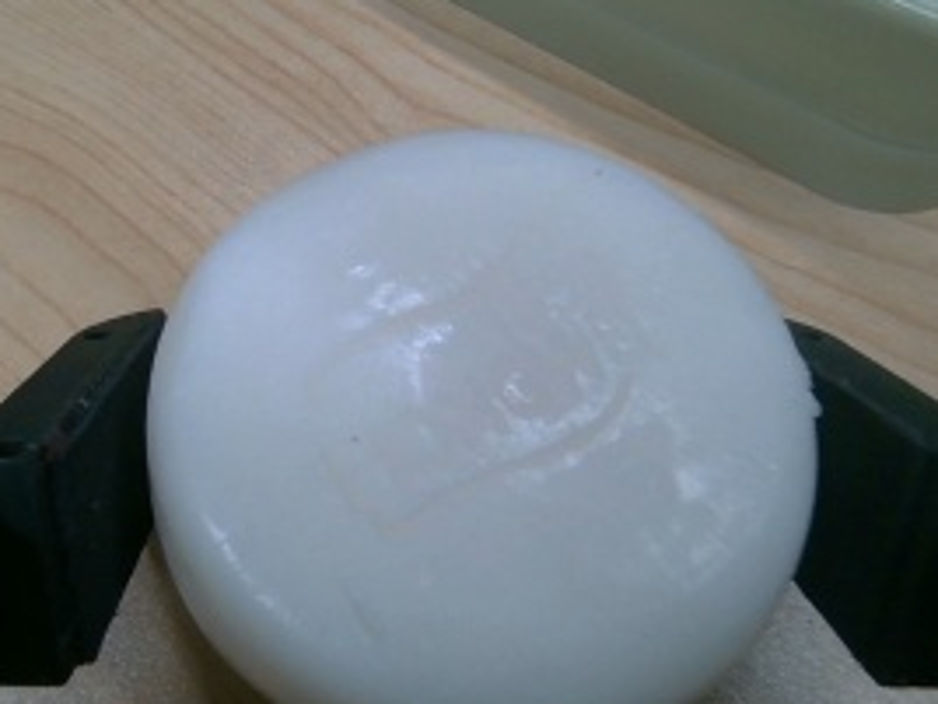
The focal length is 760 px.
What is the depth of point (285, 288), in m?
0.074
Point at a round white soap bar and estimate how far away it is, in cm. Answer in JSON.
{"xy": [484, 408], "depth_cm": 6.7}
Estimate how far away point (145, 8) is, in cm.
14.7
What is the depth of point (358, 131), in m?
0.132
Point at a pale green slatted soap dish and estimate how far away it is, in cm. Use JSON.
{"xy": [859, 40], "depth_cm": 10.4}
